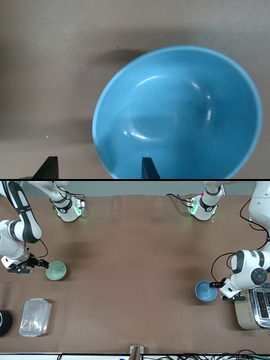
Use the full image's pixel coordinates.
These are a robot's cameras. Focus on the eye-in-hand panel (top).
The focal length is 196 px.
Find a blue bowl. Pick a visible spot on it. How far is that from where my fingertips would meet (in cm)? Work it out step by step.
Where the fingertips would meet: at (99, 173), depth ≈ 16.4 cm
Blue bowl: at (175, 121), depth ≈ 20.1 cm
Forward = object depth - fingertip depth = 20.1 - 16.4 = 3.7 cm
Right of the fingertips ≈ 7.7 cm
Down from the fingertips ≈ -3.9 cm
Distance = sqrt(forward^2 + right^2 + down^2) = sqrt(3.7^2 + 7.7^2 + (-3.9)^2) = 9.4 cm
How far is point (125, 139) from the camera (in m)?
0.195
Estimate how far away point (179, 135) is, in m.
0.203
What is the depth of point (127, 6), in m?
0.177
